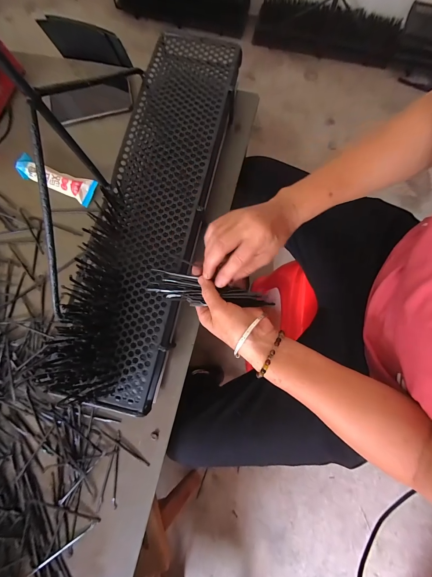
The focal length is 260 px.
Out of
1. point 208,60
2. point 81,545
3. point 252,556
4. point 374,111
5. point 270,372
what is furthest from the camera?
point 374,111

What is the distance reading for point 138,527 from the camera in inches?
15.48

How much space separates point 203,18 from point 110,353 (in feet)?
5.34

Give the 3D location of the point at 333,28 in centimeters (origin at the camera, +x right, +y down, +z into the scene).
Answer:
(51.0, -113.1, 112.3)

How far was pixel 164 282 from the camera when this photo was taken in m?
0.36

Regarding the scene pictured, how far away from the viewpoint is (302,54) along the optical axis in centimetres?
120.8

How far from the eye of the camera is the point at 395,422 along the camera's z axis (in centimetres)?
27.2

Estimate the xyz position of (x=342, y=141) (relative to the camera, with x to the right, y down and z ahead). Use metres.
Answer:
(0.567, -0.659, 1.157)

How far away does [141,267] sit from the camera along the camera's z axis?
14.71 inches

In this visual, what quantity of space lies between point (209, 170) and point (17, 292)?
1.284 feet

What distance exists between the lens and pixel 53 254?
12.36 inches

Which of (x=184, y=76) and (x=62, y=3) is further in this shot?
(x=62, y=3)

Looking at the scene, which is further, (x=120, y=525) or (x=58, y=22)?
(x=58, y=22)

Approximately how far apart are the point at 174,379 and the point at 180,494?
571mm

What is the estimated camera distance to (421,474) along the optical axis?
0.25 meters

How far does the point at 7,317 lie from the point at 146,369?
28.3 centimetres

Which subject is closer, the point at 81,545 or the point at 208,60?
the point at 81,545

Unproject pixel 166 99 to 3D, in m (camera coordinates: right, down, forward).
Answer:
(-0.081, -0.310, 0.423)

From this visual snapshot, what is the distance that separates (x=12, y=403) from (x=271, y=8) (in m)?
1.70

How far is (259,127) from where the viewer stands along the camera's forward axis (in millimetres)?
1177

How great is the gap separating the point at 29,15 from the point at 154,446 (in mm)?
2077

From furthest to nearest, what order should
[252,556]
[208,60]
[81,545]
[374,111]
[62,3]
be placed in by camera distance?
[62,3] → [374,111] → [252,556] → [208,60] → [81,545]

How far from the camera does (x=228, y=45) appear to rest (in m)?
0.45
